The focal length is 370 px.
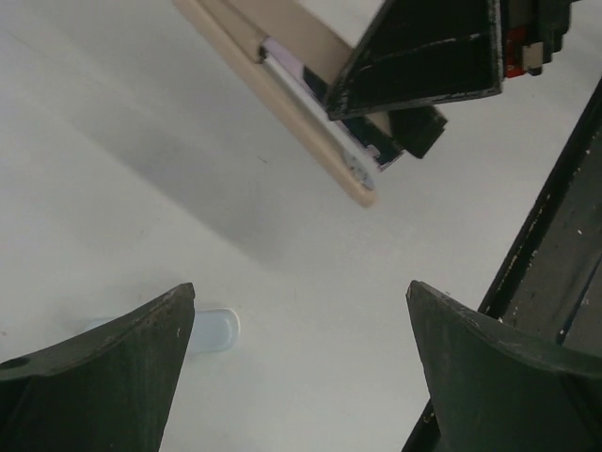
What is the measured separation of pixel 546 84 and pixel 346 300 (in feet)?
1.076

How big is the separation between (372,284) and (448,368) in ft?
0.666

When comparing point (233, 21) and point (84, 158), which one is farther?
point (84, 158)

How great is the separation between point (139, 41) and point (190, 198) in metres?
0.148

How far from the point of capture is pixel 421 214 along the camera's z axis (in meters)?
0.328

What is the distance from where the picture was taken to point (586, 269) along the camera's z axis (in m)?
0.345

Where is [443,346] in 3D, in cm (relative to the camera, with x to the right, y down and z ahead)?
(4.4, 3.3, 11.1)

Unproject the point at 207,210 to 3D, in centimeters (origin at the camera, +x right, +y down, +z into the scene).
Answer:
(-7.6, -2.3, 29.5)

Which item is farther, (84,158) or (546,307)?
(546,307)

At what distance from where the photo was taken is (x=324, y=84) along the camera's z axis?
17.5cm

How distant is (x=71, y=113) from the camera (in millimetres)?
288

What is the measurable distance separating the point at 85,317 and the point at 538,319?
15.12 inches

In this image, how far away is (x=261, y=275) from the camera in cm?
29.4

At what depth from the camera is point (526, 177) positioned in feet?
1.168

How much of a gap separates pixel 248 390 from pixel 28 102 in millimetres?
287

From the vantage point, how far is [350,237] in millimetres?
312

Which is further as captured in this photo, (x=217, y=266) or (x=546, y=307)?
(x=546, y=307)

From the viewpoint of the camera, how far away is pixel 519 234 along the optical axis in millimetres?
344

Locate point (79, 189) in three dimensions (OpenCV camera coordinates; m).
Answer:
(-0.173, -0.039, 0.280)

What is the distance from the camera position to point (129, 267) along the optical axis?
0.277 m

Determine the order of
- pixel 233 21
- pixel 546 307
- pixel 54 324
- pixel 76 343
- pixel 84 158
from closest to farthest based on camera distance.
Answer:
pixel 76 343
pixel 233 21
pixel 54 324
pixel 84 158
pixel 546 307

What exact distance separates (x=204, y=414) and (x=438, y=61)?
0.888ft

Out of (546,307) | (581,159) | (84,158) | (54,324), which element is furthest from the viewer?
(581,159)
